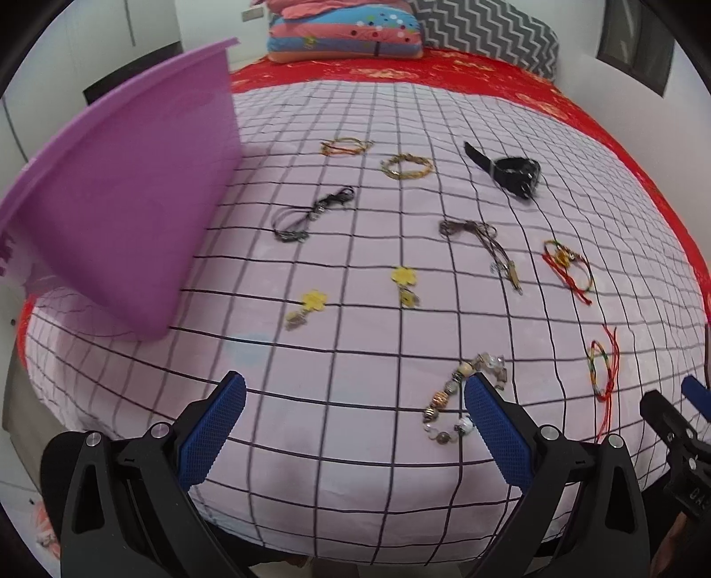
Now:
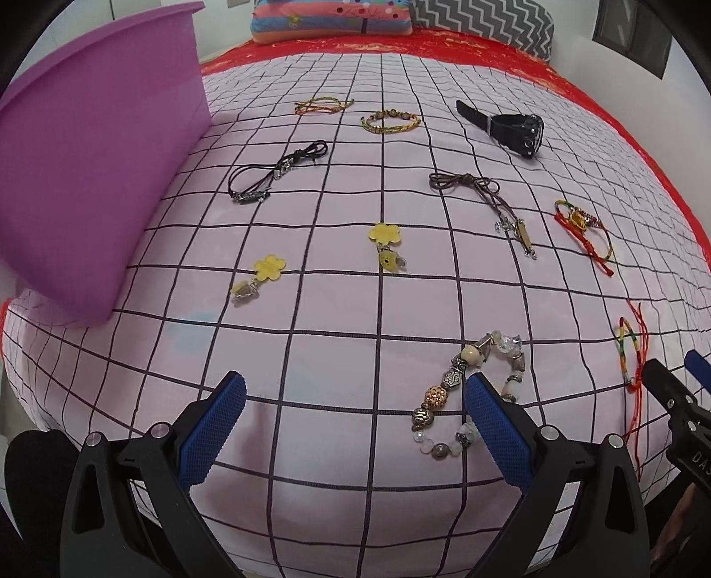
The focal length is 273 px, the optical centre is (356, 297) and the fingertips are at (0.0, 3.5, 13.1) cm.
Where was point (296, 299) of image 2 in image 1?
[337, 326]
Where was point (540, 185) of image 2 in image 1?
[532, 226]
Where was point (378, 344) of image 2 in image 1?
[399, 361]
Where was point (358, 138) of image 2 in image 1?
[379, 183]
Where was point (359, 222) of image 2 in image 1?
[383, 265]
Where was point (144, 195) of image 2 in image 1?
[194, 227]
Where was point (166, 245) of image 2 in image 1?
[218, 274]
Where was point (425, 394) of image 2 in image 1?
[433, 396]
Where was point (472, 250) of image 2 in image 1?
[470, 289]
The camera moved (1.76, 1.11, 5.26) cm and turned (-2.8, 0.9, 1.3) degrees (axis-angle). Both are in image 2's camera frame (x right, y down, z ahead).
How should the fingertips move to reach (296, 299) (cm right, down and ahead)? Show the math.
Same point in image 1: (337, 326)
Lens distortion: small
Without the rotation = (337, 326) rotated by (2.8, -0.9, -1.3) degrees = (333, 313)
Disparity in x = 333 - 296 = 37 px
Pixels from centre = 333 - 356 = -23 px
Depth = (focal length * move right - pixels from centre * move ahead) / disparity = (273 * 1.76 - (-23) * 5.26) / 37 = (480.48 - (-120.98)) / 37 = 601.46 / 37 = 16.3 cm
Right of the camera = (x - centre x) * depth / focal length = (296 - 356) * 16.3 / 273 = -3.6 cm
Down from the camera = (y - centre y) * depth / focal length = (299 - 297) * 16.3 / 273 = 0.1 cm
From the fingertips = (right, down, depth) - fingertips = (-3.6, 0.1, 16.3) - (0.0, 3.5, 13.1) = (-3.6, -3.4, 3.2) cm
Is that point where the fingertips would close? no
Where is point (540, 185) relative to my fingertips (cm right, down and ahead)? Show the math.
Same point in image 1: (532, 226)
Lens distortion: too large to triangulate
Depth ≈ 21.1 cm
Right of the camera ≈ 18.5 cm
Down from the camera ≈ -11.3 cm
From the fingertips = (right, down, depth) - fingertips = (18.5, -11.3, 21.1) - (0.0, 3.5, 13.1) = (18.5, -14.8, 8.0) cm
Is that point where the fingertips would close? no
